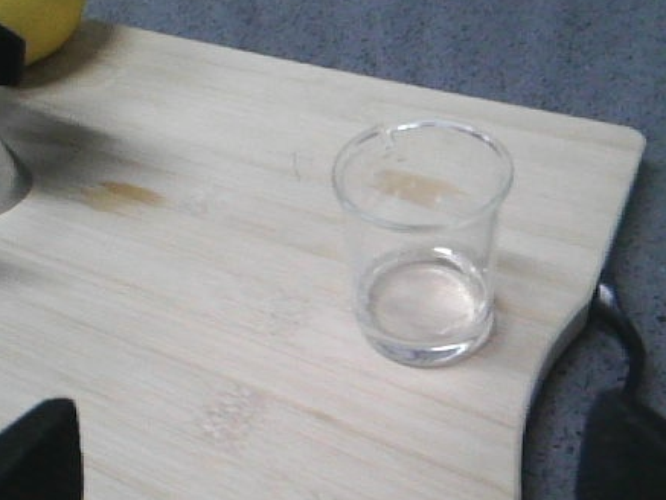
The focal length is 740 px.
**Question:** In this image, which is closer: the spot at pixel (470, 16) or the spot at pixel (0, 102)?
**Answer:** spot at pixel (0, 102)

**Question:** If you measured straight from the spot at pixel (343, 435) to the spot at pixel (389, 235) with a ruler, what would you get? I need it in centimeters.
**Answer:** 5.9

**Question:** the spot at pixel (343, 435) further than 50 cm from cam
Yes or no?
**Answer:** no

**Question:** How much distance lies between the spot at pixel (259, 453) and the spot at pixel (0, 102), point to point? I need it in centimeters.
**Answer:** 23.4

**Question:** Which is nearer to us in this shot, the spot at pixel (195, 223) or the spot at pixel (259, 453)?
**Answer:** spot at pixel (259, 453)

**Question:** How far back from the lens is the spot at pixel (172, 290)? I need it in centimeters.
**Answer:** 25.7

**Question:** Compute the depth of the spot at pixel (389, 235) in camera coordinates. I need it in centimeters.
**Answer:** 19.6

